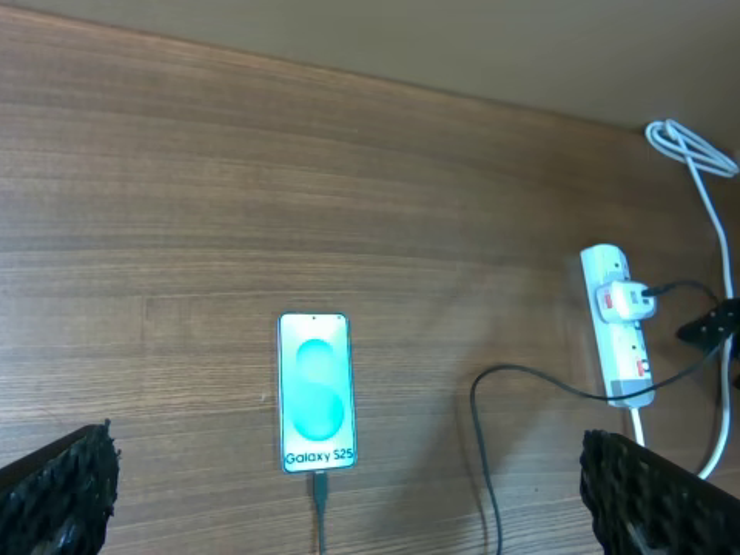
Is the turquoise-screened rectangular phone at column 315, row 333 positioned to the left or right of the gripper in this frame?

Left

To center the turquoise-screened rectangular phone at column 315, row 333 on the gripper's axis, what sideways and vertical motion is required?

Left 4.3cm, then down 19.0cm

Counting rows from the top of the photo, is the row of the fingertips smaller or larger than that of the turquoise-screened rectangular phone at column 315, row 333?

Larger

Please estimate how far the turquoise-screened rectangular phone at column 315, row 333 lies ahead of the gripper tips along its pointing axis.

34.3cm

